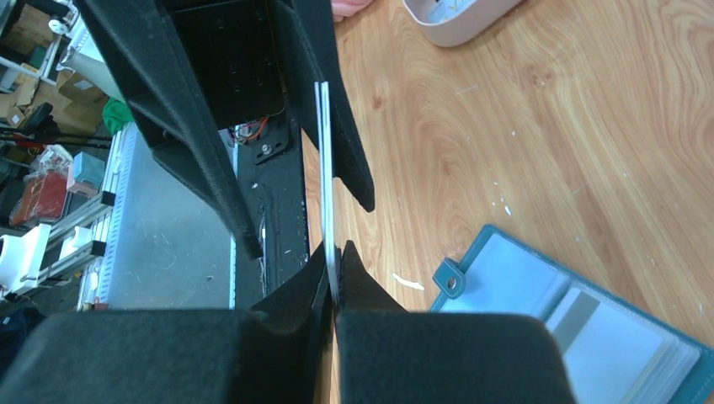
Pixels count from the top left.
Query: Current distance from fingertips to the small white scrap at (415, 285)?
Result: about 0.194 m
